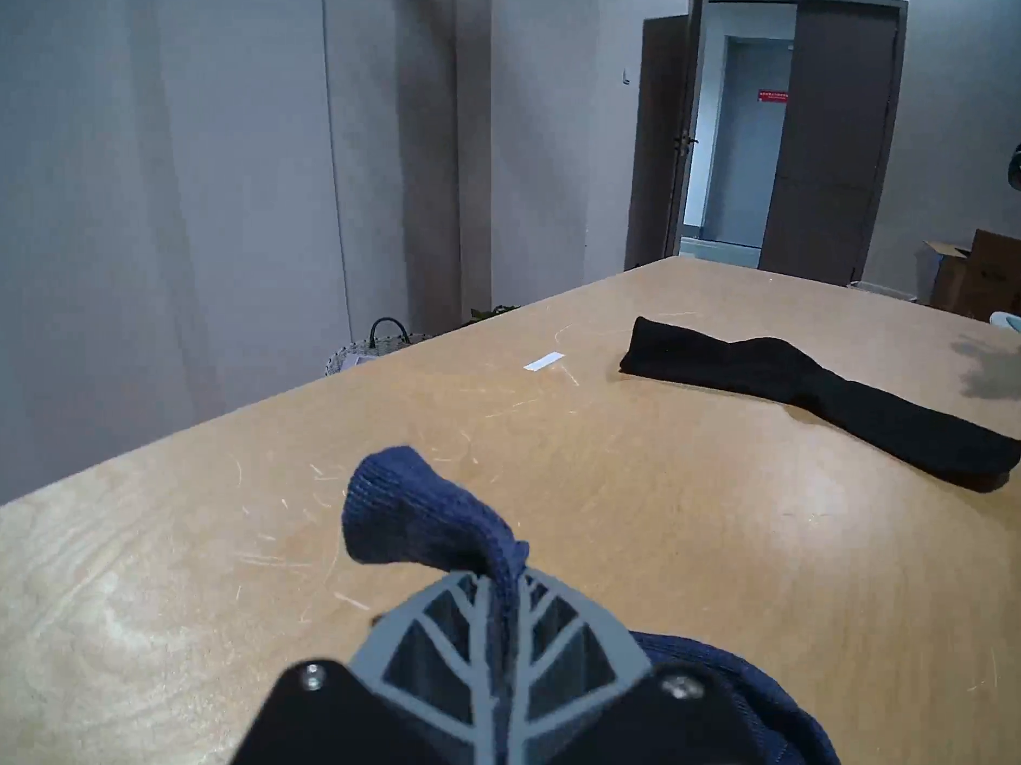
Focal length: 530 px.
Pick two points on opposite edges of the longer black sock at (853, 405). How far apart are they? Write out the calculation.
Actual size ≈ 26.7 cm
Edges: (633, 332), (1018, 461)
Size in the image = √((1018 − 633)² + (461 − 332)²) = 406 px
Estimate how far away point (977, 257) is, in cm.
249.3
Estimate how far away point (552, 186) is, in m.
2.508
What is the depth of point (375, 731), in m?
0.066
